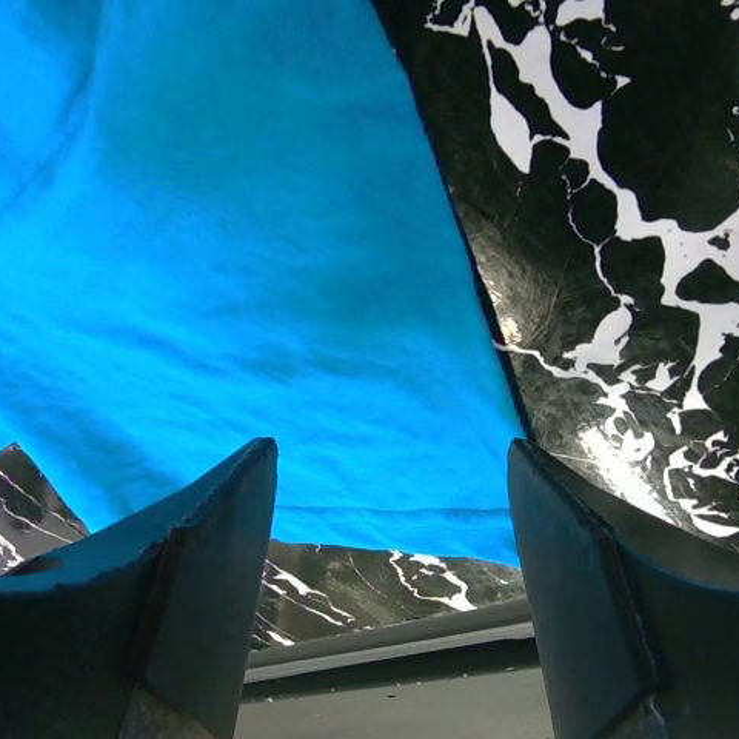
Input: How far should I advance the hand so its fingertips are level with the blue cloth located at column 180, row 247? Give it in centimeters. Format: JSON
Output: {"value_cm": 3.5}
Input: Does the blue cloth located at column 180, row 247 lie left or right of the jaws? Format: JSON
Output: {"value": "left"}
